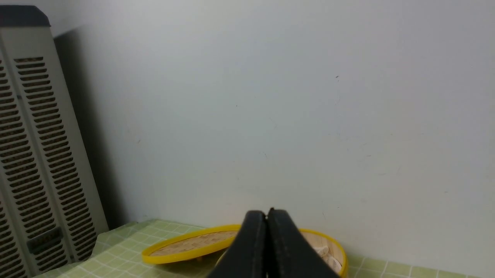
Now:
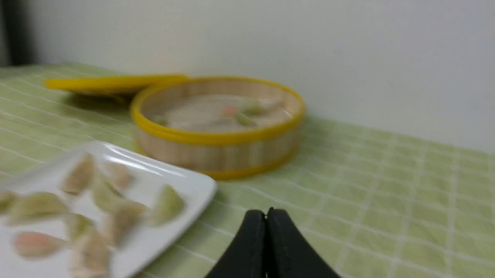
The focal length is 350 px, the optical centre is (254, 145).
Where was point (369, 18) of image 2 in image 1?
[385, 176]
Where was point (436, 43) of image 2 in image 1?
[445, 191]
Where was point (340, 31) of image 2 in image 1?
[365, 186]
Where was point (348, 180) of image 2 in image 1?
out of view
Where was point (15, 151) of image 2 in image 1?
out of view
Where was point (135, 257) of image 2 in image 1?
out of view
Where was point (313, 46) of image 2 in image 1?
[346, 199]
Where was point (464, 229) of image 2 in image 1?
out of view
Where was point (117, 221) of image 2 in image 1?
out of view
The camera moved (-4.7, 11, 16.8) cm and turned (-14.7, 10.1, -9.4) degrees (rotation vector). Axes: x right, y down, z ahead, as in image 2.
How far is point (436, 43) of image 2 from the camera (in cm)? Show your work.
Match in image 1: (445, 191)
Lens distortion: small
With the camera's turn undone = (445, 191) rotated by (14.7, -10.1, 9.4) degrees = (368, 124)
Shift in y = 124 - 43 = 81 px
Pixels from centre = 124 - 145 = -21 px
Depth = (focal length * move down - pixels from centre * move ahead) / shift = (350 * 11 - (-21) * 16.8) / 81 = (3850 - (-352.8)) / 81 = 4202.8 / 81 = 51.9 cm
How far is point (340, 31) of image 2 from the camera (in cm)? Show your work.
Match in image 1: (365, 186)
Lens distortion: small
With the camera's turn undone = (365, 186) rotated by (14.7, -10.1, 9.4) degrees = (299, 108)
Shift in y = 108 - 31 = 77 px
Pixels from centre = 108 - 145 = -37 px
Depth = (focal length * move down - pixels from centre * move ahead) / shift = (350 * 11 - (-37) * 16.8) / 77 = (3850 - (-621.6)) / 77 = 4471.6 / 77 = 58.1 cm
